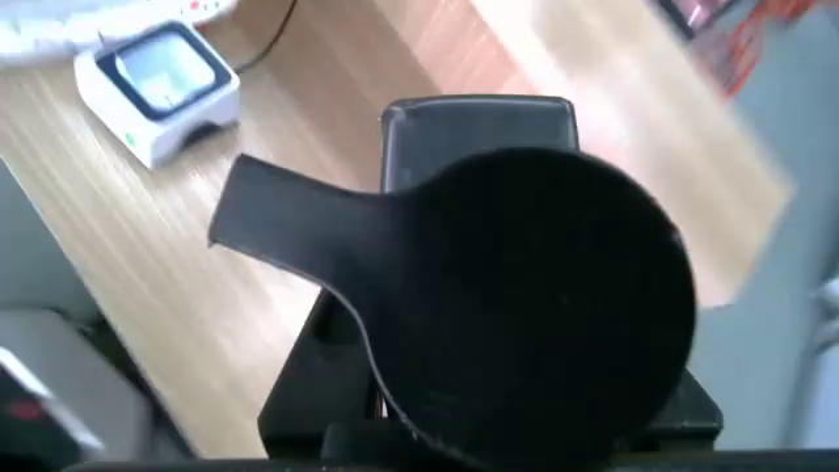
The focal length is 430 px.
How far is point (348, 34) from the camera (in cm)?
56.7
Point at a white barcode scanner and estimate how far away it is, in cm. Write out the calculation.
Position in the image: (155, 80)
Edges: (102, 121), (217, 54)
Size in pixels = sqrt((217 - 102)**2 + (121 - 54)**2) = 133 px
Real size ~ 12.3 cm
Depth = focal length * real size / size in pixels = 430 * 12.3 / 133 = 39.8 cm
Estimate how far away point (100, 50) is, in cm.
37.1
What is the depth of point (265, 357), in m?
0.401
